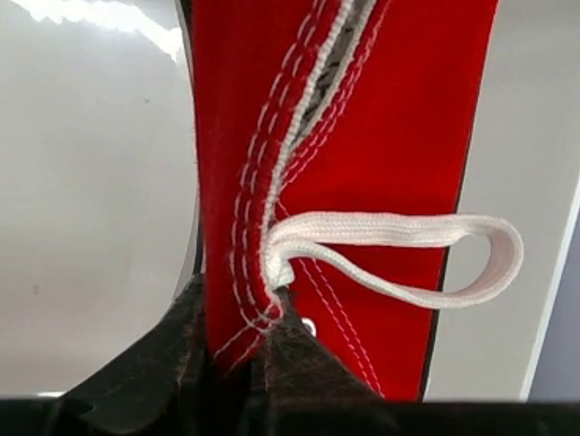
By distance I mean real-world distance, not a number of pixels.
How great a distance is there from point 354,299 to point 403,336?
2.3 cm

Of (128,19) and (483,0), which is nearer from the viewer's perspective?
(483,0)

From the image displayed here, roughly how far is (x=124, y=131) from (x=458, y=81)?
7.75 inches

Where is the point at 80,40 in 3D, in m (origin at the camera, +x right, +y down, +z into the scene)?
(-0.093, -0.079, 0.269)

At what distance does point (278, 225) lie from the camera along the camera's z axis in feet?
0.41

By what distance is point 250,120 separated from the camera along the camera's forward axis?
94mm

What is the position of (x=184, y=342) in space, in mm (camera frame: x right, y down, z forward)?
(-17, 20, 100)

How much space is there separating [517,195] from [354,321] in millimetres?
143

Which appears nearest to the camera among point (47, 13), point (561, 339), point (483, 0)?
point (483, 0)

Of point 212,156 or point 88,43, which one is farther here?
point 88,43

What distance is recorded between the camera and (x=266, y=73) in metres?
0.09

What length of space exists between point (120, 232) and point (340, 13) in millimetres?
227

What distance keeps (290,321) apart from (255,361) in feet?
0.06

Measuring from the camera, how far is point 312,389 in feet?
0.27

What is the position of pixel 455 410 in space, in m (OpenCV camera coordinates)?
(0.009, 0.011, 0.034)

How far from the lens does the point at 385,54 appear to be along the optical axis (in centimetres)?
12.1

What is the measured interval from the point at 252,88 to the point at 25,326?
0.731 ft

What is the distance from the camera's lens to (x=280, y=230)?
126 millimetres

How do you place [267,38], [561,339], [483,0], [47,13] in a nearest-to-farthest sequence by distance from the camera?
[267,38], [483,0], [47,13], [561,339]

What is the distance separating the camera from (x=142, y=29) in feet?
0.95

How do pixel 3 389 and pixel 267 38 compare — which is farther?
pixel 3 389

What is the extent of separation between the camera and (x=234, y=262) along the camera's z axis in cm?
10.1

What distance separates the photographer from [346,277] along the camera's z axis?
6.00 inches
